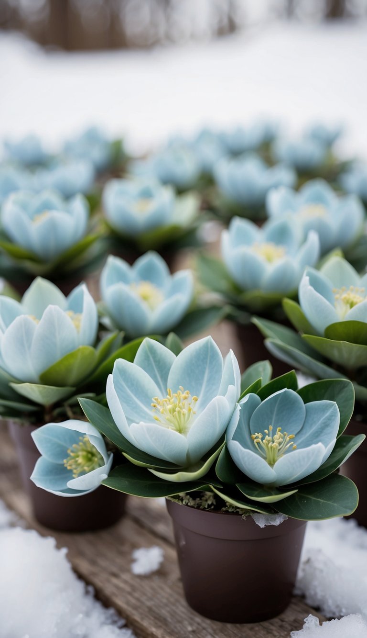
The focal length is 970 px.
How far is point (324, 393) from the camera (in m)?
0.68
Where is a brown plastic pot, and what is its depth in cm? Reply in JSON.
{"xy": [236, 564], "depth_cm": 64.8}
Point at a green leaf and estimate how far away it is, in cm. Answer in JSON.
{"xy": [147, 482], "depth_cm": 64.1}
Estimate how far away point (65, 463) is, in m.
0.69
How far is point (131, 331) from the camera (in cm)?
83.9
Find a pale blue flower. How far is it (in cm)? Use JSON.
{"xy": [175, 399], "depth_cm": 65.6}
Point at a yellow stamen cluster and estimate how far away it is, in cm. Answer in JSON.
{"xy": [175, 409], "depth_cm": 64.8}
